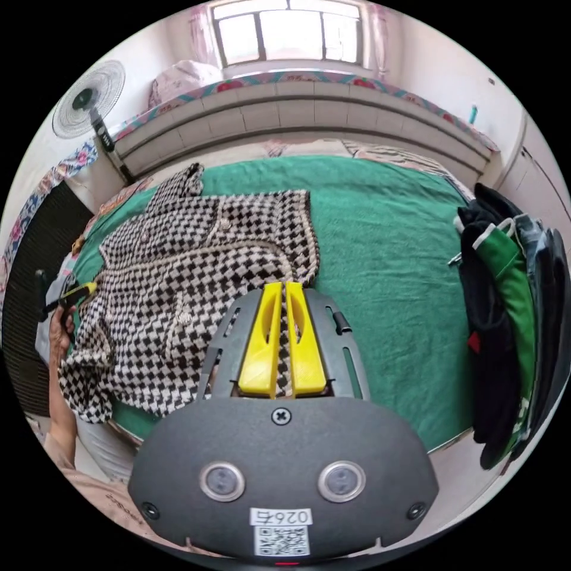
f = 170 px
Does pixel (187, 291) appear closer to the camera than pixel (328, 181) in this picture?
1. Yes
2. No
1
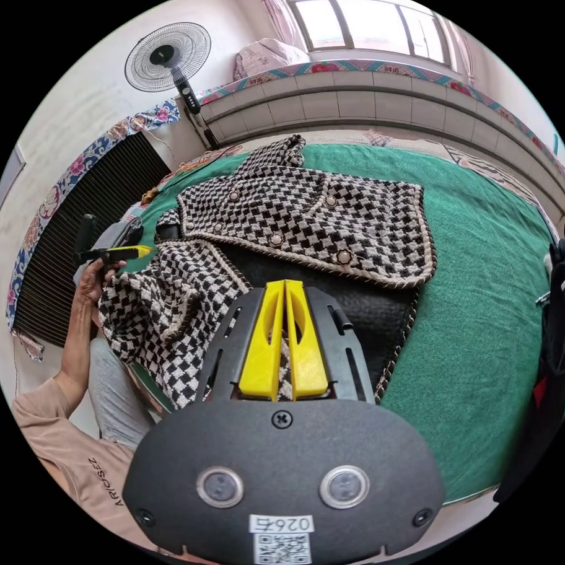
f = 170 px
Does pixel (197, 188) appear closer to the camera than pixel (194, 182) in this picture?
1. Yes
2. No
1
